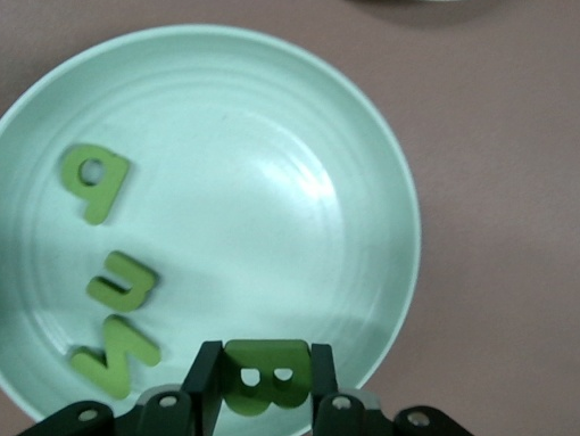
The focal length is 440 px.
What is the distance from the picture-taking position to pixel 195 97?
0.641 feet

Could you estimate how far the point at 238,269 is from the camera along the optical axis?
0.718 feet

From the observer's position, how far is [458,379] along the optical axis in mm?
273

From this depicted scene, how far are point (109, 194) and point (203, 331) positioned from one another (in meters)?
0.081

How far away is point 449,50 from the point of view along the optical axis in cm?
22.9

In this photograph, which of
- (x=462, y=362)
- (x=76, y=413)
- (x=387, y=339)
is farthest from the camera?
(x=462, y=362)

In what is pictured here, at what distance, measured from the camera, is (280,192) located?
217 millimetres

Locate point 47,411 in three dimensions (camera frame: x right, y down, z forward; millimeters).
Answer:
(-103, 82, 187)

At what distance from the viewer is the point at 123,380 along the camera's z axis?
20.6 centimetres

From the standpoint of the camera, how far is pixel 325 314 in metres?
0.232

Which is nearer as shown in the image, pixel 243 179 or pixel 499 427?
pixel 243 179

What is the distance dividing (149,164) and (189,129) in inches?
0.94

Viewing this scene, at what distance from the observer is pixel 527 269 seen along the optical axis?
10.63 inches

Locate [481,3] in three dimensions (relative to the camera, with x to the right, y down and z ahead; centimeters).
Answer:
(10.1, -11.2, 22.8)

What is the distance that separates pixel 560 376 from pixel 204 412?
0.270 m

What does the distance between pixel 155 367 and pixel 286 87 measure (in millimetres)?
147

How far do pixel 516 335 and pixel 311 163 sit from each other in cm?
17.9

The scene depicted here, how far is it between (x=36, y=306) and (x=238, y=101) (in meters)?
0.127

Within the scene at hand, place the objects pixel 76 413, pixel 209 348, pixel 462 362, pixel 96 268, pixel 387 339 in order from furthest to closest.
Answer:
pixel 462 362 > pixel 387 339 > pixel 96 268 > pixel 209 348 > pixel 76 413

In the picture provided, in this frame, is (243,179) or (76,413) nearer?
(76,413)

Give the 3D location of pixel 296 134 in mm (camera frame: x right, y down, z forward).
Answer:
(3, -40, 210)

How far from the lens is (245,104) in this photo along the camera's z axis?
0.202 metres

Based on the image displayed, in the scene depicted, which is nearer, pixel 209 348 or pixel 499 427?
pixel 209 348
